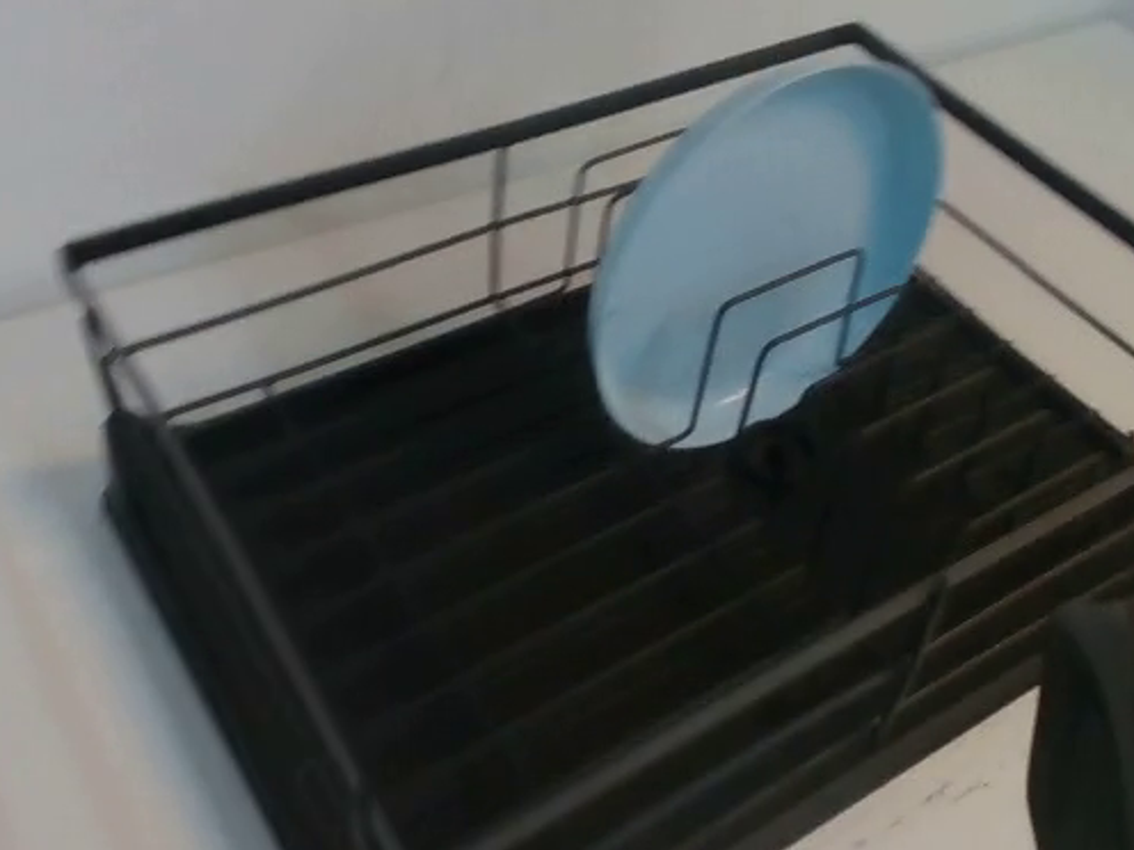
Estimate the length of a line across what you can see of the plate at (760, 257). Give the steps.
True size ≈ 17.8 cm
Opposite edges: (604, 406), (924, 86)
Size in pixels = √((924 - 604)² + (406 - 86)²) = 453 px
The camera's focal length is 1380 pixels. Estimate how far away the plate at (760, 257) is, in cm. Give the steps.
Depth = focal length · true size / size in pixels = 1380 · 17.8 / 453 = 54.2 cm
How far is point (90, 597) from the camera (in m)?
0.57
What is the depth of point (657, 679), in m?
0.53
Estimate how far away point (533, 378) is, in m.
0.64
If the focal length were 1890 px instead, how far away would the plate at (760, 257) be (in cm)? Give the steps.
Depth = focal length · true size / size in pixels = 1890 · 17.8 / 453 = 74.3 cm
